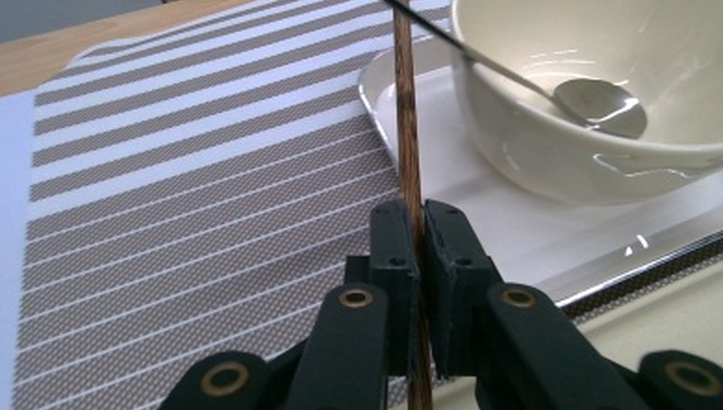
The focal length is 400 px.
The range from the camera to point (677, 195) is 0.170 m.
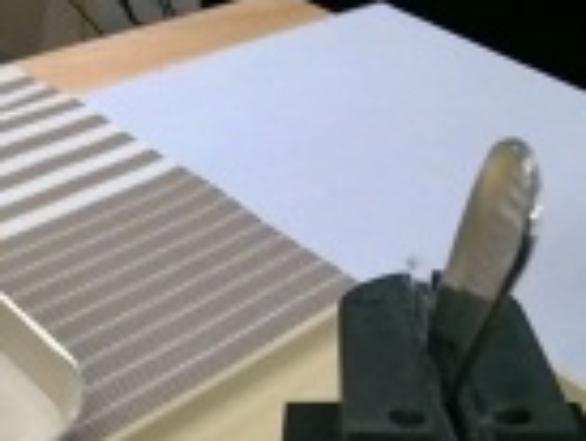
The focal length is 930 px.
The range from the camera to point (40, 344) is 0.325 m.
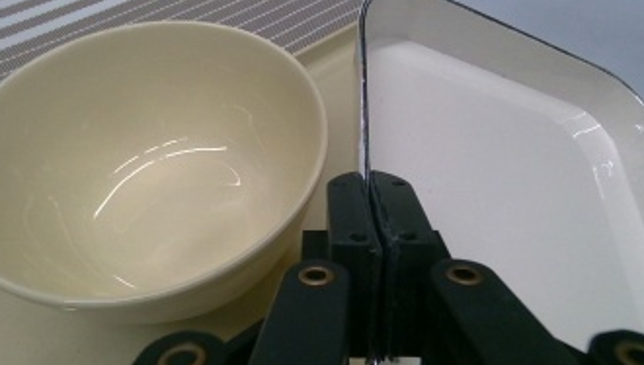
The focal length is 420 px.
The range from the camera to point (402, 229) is 0.081 m.
